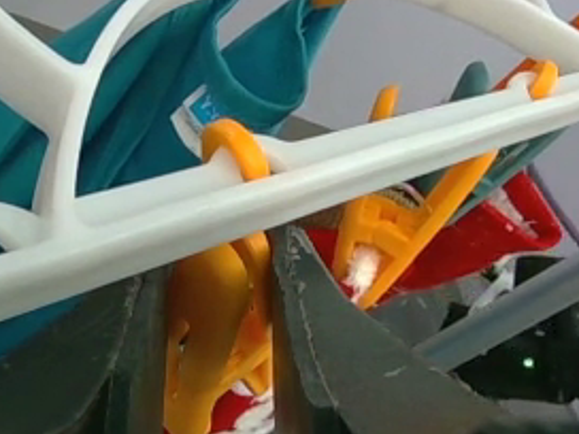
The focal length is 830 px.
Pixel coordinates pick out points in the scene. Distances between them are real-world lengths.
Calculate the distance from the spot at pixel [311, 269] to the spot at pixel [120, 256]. Estimated: 2.9cm.
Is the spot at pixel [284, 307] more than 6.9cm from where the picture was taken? Yep
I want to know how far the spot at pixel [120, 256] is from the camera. Depth: 10.9cm.
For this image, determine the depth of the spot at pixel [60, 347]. 9.2cm.
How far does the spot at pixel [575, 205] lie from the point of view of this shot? I'd say 107.3cm.
